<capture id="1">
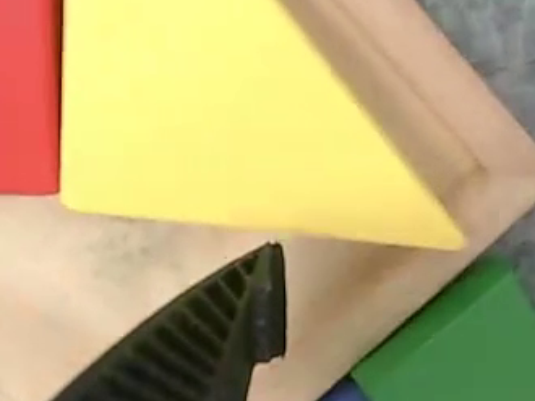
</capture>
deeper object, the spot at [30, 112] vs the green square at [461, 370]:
The green square at [461, 370].
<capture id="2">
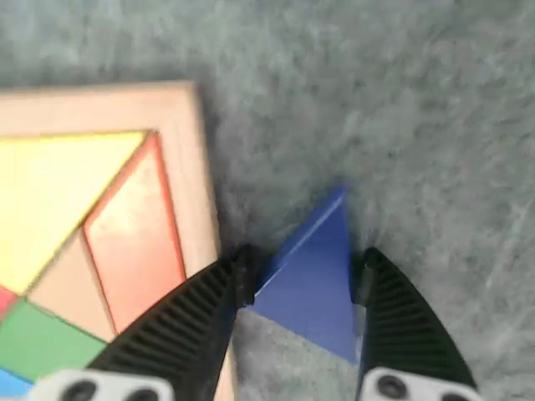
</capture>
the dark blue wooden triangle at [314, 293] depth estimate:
12 cm.
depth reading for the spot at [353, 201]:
11 cm.
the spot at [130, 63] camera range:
10 cm.
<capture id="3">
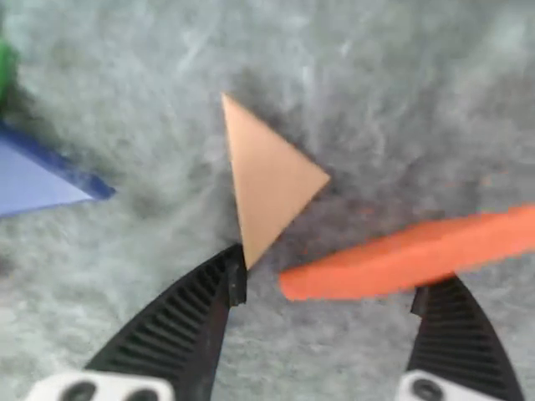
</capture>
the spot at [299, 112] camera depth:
9 cm.
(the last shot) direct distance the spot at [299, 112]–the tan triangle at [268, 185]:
2 cm.
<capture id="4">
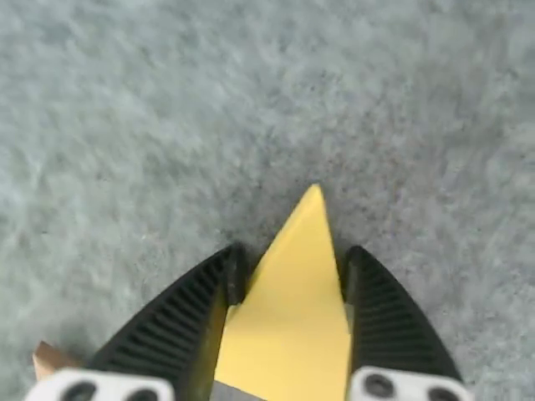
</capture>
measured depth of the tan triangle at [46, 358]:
11 cm.
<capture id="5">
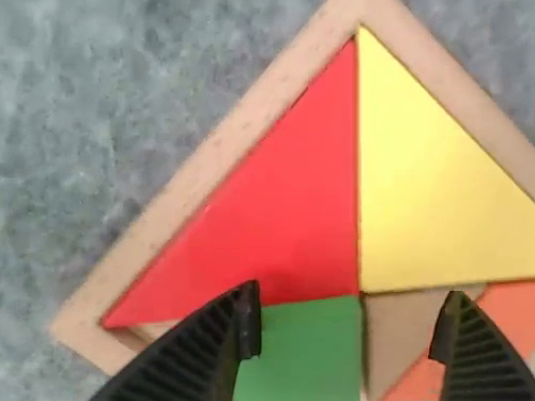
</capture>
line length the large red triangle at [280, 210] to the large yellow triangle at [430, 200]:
4 cm.
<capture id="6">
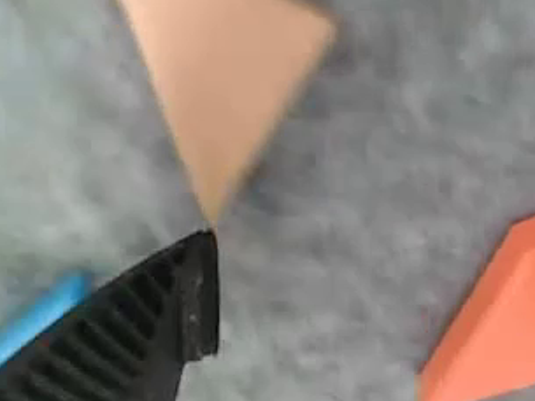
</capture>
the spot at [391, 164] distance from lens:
11 cm.
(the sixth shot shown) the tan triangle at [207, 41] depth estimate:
9 cm.
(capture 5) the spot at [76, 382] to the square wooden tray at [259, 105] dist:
10 cm.
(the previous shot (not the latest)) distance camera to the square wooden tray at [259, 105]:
13 cm.
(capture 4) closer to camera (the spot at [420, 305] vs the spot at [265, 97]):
The spot at [265, 97].
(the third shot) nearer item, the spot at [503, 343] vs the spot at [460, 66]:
The spot at [460, 66].
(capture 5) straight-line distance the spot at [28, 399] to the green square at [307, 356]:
8 cm.
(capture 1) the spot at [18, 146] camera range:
13 cm.
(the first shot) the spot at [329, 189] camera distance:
13 cm.
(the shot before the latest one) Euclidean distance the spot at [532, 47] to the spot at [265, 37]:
7 cm.
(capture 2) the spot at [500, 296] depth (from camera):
12 cm.
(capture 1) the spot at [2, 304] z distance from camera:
14 cm.
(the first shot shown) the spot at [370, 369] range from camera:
15 cm.
